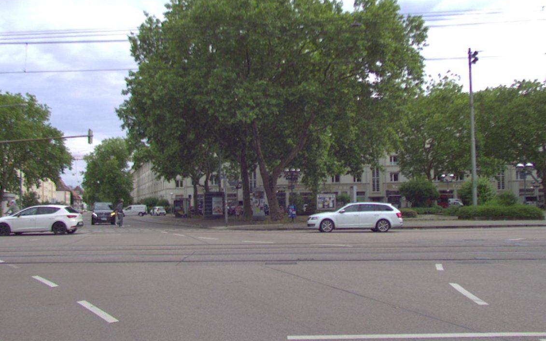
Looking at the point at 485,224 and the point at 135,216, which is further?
the point at 135,216

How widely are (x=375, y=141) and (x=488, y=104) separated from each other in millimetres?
39716

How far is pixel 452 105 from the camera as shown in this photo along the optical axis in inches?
2558

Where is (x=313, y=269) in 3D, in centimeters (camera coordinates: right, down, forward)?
(78, 190, 945)

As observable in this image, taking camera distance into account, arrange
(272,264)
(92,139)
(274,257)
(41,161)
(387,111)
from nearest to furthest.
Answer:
(272,264) → (274,257) → (92,139) → (387,111) → (41,161)

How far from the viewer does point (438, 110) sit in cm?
6473

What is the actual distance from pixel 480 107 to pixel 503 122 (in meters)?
3.67

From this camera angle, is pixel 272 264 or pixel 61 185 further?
pixel 61 185

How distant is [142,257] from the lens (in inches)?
492

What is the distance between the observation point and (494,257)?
36.1ft

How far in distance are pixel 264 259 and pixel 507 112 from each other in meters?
59.7

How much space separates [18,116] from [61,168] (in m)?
8.67

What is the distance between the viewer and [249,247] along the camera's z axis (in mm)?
15481

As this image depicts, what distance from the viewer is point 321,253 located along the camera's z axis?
12.7m

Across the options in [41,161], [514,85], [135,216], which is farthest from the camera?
[135,216]

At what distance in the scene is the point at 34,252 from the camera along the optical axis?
14.5 meters

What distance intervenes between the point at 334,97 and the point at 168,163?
41.1m

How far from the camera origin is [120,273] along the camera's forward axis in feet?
31.3

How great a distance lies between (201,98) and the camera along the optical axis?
3042cm

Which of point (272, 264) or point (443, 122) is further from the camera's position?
point (443, 122)

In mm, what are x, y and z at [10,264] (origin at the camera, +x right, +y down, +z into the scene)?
(-6335, 2208, 11232)

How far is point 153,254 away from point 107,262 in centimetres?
178

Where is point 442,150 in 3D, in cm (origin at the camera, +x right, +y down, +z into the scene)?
(2417, -269, 7043)
